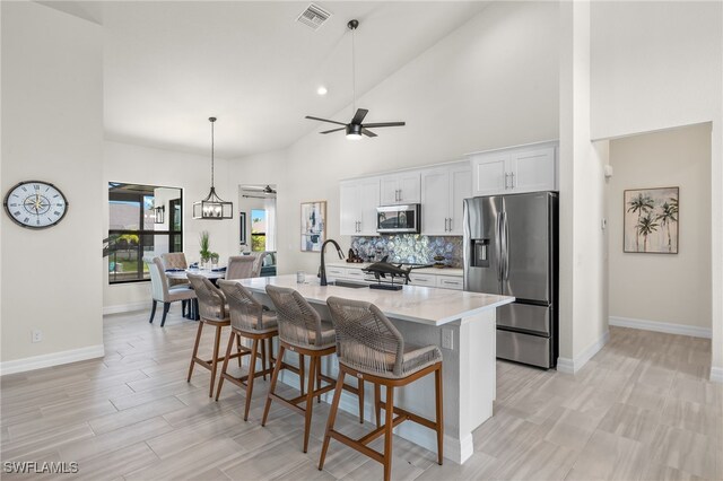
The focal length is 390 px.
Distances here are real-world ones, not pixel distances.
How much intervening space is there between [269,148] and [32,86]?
178 inches

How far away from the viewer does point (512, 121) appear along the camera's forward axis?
498cm

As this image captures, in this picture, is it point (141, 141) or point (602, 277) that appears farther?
point (141, 141)

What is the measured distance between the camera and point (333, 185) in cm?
726

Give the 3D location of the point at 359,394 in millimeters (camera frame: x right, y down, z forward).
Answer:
(-12, 1107, 2770)

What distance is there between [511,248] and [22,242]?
5.10 meters

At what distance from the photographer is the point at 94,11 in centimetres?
407

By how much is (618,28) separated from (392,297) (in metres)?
3.98

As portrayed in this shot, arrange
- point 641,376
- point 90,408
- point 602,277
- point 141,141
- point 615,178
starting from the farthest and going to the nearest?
point 141,141, point 615,178, point 602,277, point 641,376, point 90,408

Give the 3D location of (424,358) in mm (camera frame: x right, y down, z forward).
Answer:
(361, 680, 2223)

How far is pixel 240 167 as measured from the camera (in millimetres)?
8781

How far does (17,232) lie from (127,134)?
343 cm

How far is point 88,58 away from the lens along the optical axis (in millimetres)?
4289

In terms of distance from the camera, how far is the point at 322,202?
7.44 m

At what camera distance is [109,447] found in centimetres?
255

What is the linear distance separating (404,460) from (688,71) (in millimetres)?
4420

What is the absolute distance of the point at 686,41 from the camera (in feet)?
12.4

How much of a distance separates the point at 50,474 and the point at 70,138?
3.43 metres

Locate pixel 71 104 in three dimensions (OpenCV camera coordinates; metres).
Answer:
(-3.16, -1.49, 4.21)

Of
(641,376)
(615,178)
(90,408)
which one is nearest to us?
(90,408)

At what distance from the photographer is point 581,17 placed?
4.17 metres

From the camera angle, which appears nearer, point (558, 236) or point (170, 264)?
point (558, 236)

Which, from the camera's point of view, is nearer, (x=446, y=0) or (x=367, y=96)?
(x=446, y=0)
